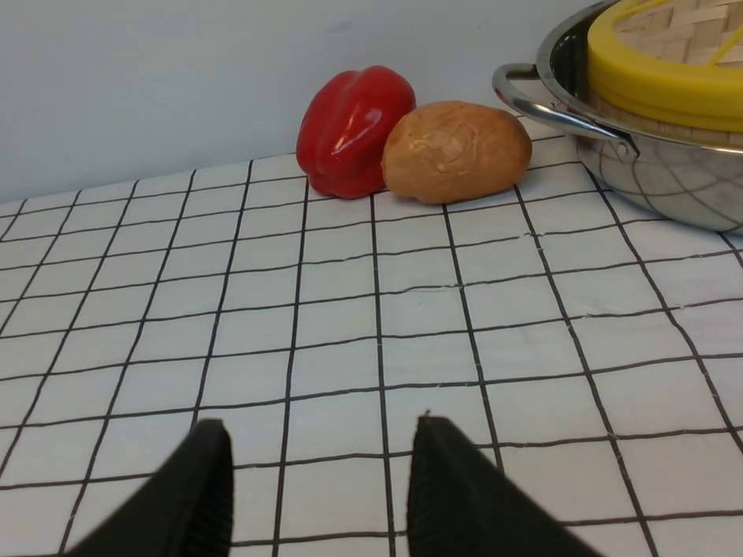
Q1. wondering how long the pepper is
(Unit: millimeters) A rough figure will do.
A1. Somewhere around 89 millimeters.

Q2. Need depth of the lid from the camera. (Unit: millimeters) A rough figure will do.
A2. 364 millimeters, roughly.

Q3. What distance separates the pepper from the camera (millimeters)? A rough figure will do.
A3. The depth is 453 millimeters.

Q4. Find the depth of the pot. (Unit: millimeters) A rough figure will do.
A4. About 347 millimeters from the camera.

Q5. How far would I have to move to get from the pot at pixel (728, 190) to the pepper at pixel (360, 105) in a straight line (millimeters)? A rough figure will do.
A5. My estimate is 212 millimeters.

